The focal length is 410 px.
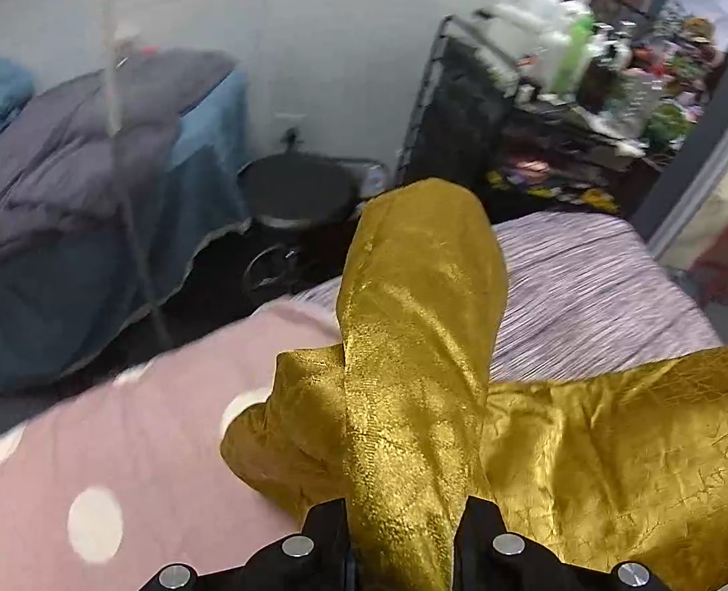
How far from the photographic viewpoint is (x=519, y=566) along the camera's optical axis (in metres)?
0.060

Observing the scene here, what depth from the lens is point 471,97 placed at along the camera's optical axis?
83.7 centimetres

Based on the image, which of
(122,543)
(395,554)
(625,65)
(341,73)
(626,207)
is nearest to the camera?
(395,554)

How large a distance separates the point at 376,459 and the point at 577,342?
447mm

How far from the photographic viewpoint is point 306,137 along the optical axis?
53.90 inches

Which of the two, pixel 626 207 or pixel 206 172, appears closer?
pixel 206 172

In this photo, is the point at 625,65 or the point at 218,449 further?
the point at 625,65

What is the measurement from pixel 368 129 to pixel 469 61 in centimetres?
53.1

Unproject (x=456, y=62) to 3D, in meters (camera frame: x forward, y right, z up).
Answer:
(0.903, 0.213, 0.599)

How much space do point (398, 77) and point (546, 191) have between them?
26.72 inches

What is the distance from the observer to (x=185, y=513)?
0.307 m

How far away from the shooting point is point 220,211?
2.840 ft

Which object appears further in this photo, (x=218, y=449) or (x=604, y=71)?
(x=604, y=71)

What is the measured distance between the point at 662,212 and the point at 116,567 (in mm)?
2180

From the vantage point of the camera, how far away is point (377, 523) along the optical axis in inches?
2.91

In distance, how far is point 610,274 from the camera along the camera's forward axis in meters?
0.529

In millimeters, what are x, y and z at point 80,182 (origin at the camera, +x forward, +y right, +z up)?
(553, -474, 209)

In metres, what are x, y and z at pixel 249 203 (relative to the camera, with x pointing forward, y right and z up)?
(0.985, -0.286, 0.235)

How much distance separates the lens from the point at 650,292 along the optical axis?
1.699 feet

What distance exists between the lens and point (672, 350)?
449 millimetres

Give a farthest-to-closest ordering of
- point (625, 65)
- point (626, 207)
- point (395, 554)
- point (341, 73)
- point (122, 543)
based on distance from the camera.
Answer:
point (626, 207)
point (341, 73)
point (625, 65)
point (122, 543)
point (395, 554)

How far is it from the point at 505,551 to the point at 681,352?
56.6 centimetres

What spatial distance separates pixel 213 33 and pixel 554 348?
1.285m
